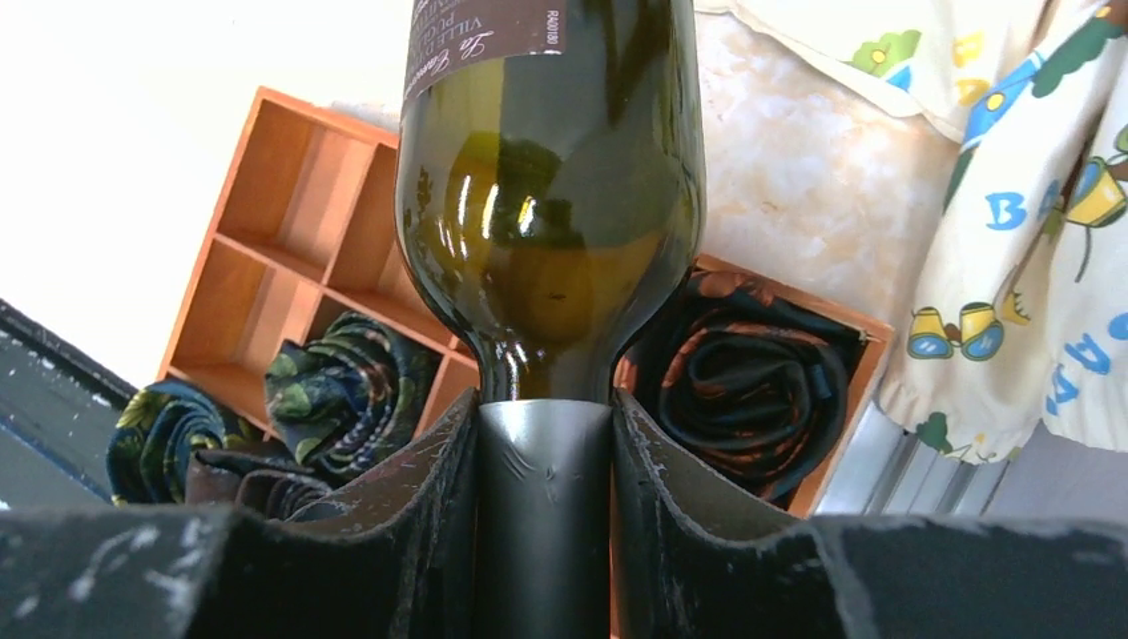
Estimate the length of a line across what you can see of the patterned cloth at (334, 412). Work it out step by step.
Real size ≈ 7.5 cm
Edges: (309, 464), (379, 324)
Apparent size = √((379 − 309)² + (464 − 324)²) = 157 px
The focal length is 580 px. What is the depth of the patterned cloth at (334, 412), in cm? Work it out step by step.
Depth = focal length × real size ÷ apparent size = 580 × 7.5 ÷ 157 = 27.7 cm
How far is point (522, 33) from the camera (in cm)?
10.9
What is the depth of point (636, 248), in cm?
11.2
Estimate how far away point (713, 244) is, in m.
0.29
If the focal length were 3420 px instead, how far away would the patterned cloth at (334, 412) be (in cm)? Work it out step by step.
Depth = focal length × real size ÷ apparent size = 3420 × 7.5 ÷ 157 = 163.4 cm
